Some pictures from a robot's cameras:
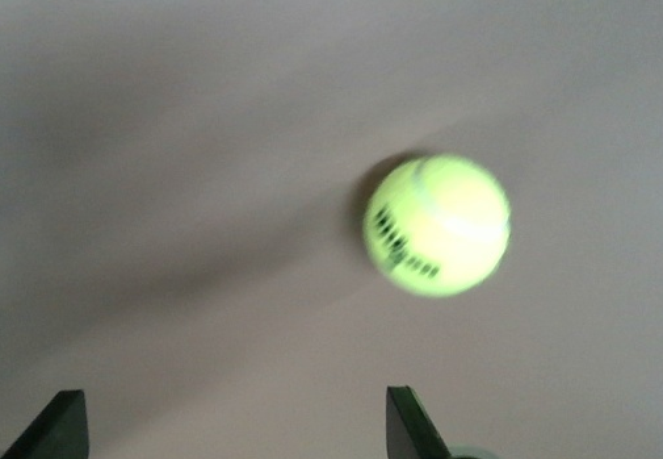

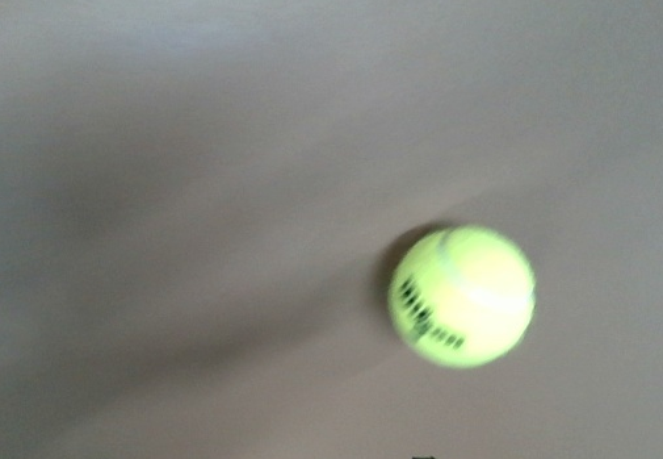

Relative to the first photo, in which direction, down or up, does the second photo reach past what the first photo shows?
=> up
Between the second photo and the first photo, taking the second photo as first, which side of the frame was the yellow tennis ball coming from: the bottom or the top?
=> the bottom
